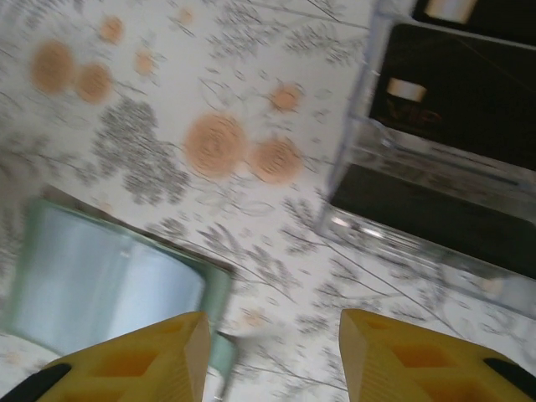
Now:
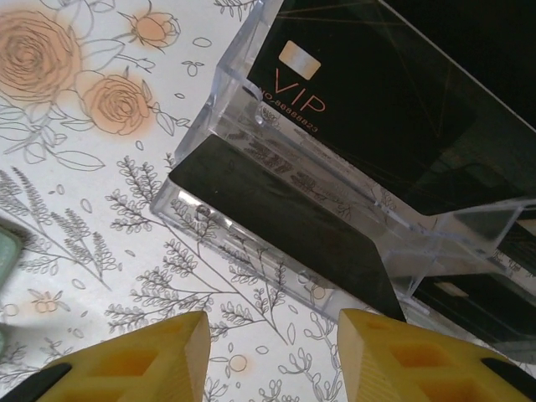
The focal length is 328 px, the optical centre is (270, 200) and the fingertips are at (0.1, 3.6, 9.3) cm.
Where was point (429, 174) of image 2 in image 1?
out of view
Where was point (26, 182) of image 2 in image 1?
[226, 232]
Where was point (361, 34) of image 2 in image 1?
[449, 59]
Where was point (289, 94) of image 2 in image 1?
[405, 115]
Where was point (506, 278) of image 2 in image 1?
out of view
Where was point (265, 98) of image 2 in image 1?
[386, 124]
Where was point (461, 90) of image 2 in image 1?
out of view
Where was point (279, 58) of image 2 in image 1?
[388, 92]
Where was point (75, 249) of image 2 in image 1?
[265, 274]
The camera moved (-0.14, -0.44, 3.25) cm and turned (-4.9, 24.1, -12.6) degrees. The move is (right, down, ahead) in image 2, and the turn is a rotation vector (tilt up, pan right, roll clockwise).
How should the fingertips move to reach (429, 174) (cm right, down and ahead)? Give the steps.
Same point in image 1: out of view, so can't triangulate
Depth by eye ≈ 10.6 cm
Right of the camera = (x - centre x) * depth / focal length = (429 - 270) * 10.6 / 328 = 5.1 cm
Down from the camera = (y - centre y) * depth / focal length = (174 - 200) * 10.6 / 328 = -0.8 cm
Offset = (right, down, depth) - fingertips = (5.1, -0.8, 10.6) - (0.1, 3.6, 9.3) = (5.0, -4.4, 1.3) cm
Between the fingers? no
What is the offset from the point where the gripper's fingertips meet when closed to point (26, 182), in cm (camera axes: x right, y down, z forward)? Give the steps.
Same point in image 1: (226, 232)
Lens distortion: small, but there's too little parallax to triangulate reliably
Depth by eye ≈ 14.5 cm
Right of the camera = (x - centre x) * depth / focal length = (26 - 270) * 14.5 / 328 = -10.8 cm
Down from the camera = (y - centre y) * depth / focal length = (182 - 200) * 14.5 / 328 = -0.8 cm
Offset = (right, down, depth) - fingertips = (-10.8, -0.8, 14.5) - (0.1, 3.6, 9.3) = (-10.9, -4.4, 5.2) cm
Between the fingers? no
